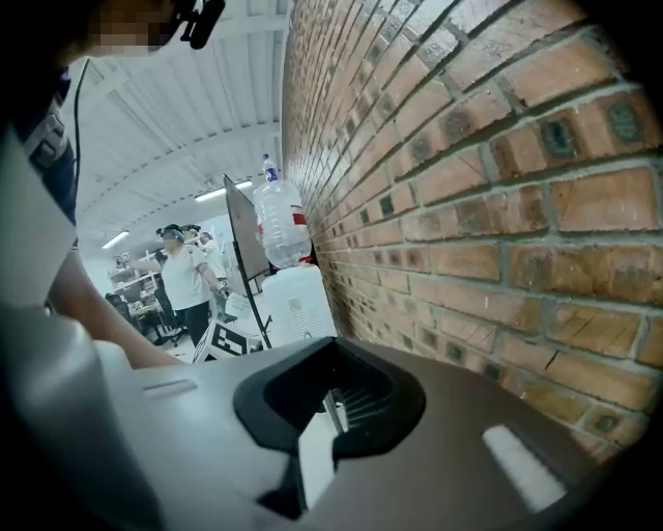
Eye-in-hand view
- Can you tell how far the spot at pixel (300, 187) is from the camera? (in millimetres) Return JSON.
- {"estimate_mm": 1273}
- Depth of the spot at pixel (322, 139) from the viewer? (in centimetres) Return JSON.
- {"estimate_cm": 54.5}
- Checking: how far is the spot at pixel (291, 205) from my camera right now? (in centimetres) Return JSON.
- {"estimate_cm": 72.7}
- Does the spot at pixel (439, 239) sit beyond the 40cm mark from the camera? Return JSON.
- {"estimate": false}
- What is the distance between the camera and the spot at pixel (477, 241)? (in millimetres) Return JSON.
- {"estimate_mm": 166}
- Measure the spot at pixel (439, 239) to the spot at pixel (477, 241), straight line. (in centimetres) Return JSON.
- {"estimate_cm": 6.4}
